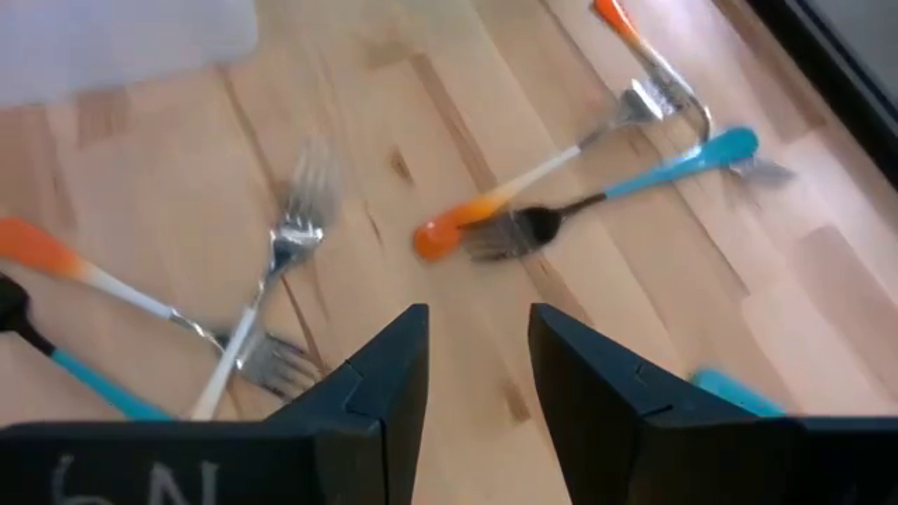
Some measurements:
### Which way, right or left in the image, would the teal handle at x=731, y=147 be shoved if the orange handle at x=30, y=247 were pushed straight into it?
Right.

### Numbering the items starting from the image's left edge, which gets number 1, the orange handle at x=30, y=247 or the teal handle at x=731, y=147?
The orange handle.

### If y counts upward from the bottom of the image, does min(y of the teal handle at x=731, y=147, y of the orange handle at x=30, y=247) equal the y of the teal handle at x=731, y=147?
No.

